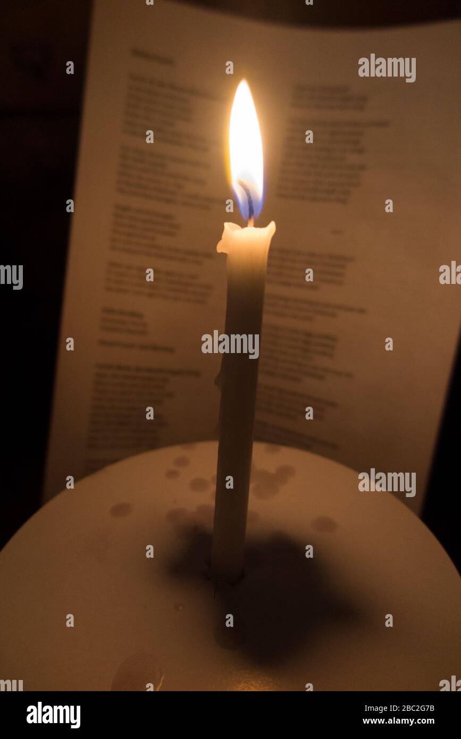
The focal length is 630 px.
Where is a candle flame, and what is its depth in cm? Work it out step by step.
Position in the image: (245, 153)
Endpoints: (242, 80), (251, 221)
Span in pixels = sqrt((251 - 242)^2 + (221 - 80)^2) = 141 px
Real span: about 4.3 cm
Distance from the camera = focal length * real span / span in pixels = 630 * 4.3 / 141 = 19.2 cm
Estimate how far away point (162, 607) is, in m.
0.189
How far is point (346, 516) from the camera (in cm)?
22.8
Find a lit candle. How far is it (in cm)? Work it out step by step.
Position in the image: (248, 327)
Endpoints: (229, 579), (248, 87)
Span in pixels = sqrt((248 - 229)^2 + (579 - 87)^2) = 492 px
Real span: about 14.6 cm
Distance from the camera = focal length * real span / span in pixels = 630 * 14.6 / 492 = 18.7 cm
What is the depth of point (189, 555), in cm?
20.7
